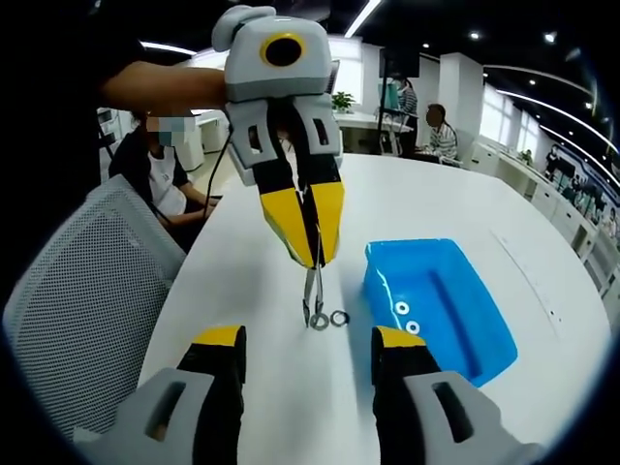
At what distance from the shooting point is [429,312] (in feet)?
0.63

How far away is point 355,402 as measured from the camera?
12.6cm

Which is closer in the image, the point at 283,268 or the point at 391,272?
the point at 391,272

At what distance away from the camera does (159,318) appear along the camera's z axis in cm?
17.5

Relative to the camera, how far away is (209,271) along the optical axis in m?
0.24

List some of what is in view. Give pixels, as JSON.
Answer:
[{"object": "tweezers", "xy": [314, 286]}]

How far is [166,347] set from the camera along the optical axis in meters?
0.15

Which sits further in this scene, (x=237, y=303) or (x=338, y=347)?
(x=237, y=303)

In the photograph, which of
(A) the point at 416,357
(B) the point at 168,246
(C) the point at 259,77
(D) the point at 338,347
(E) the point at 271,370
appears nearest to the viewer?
(A) the point at 416,357

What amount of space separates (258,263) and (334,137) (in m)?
0.18

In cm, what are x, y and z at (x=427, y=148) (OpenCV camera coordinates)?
(127.8, -97.3, 184.1)

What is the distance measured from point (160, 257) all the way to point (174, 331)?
11.5 cm

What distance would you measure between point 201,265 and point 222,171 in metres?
2.73

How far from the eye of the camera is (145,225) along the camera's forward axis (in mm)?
208

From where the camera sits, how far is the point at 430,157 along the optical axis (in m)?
1.70

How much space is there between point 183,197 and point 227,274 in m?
0.73

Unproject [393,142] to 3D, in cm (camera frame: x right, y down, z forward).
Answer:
(90.9, -104.2, 196.4)

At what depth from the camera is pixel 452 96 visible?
236.4cm
